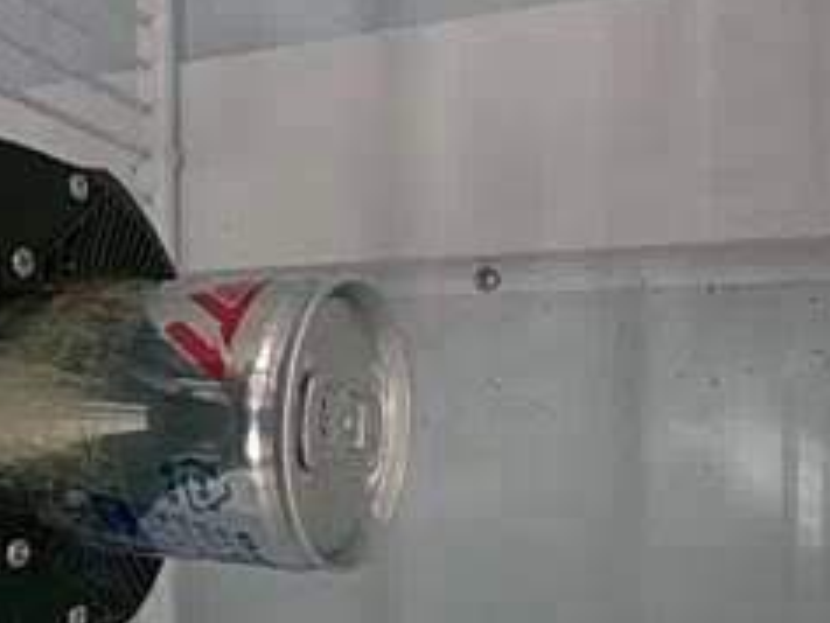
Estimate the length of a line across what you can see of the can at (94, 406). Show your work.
True span: about 4.6 cm
Opposite edges: (94, 285), (94, 547)
Span in the image = 547 - 285 = 262 px
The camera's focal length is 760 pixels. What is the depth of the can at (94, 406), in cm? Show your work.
Distance from the camera = focal length * true span / span in the image = 760 * 4.6 / 262 = 13.3 cm
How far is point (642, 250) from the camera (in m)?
0.25
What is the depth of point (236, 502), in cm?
11.7
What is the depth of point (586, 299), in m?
0.27
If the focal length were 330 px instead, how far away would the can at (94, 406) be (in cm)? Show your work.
Distance from the camera = focal length * true span / span in the image = 330 * 4.6 / 262 = 5.8 cm
